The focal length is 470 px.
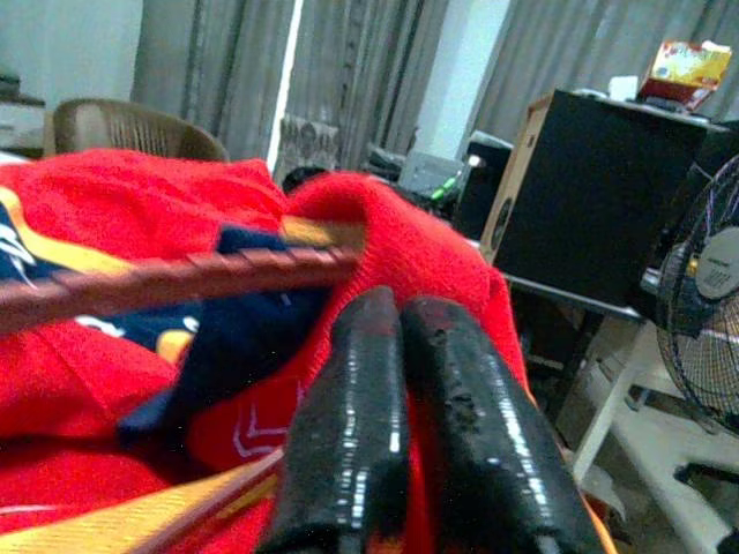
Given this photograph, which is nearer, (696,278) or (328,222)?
(328,222)

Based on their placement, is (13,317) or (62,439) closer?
(13,317)

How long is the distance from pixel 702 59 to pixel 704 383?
570 millimetres

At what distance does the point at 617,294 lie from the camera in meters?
0.898

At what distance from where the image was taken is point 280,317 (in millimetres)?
133

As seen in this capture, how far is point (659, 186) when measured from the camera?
0.851 m

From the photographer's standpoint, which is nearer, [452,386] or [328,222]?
[452,386]

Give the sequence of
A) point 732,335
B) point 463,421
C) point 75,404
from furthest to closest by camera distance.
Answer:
point 732,335
point 75,404
point 463,421

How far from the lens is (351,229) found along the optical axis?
0.126 metres

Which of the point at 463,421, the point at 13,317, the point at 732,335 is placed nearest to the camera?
the point at 463,421

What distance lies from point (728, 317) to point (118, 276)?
0.781 metres

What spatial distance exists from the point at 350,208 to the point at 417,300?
4.2 cm

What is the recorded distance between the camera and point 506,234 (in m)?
0.893

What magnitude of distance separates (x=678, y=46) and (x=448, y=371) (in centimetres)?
102.1

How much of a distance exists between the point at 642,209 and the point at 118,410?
923mm

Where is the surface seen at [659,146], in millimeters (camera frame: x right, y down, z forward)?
(528, -225, 837)

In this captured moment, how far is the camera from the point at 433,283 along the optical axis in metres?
0.112

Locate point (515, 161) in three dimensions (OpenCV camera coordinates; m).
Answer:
(0.319, -0.237, 1.004)

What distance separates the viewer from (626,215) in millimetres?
865

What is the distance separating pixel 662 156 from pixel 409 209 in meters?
0.913

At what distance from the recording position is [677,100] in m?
0.864

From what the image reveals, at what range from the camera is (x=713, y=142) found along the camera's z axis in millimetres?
841

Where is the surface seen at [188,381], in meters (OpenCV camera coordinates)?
(-0.057, 0.035, 0.146)
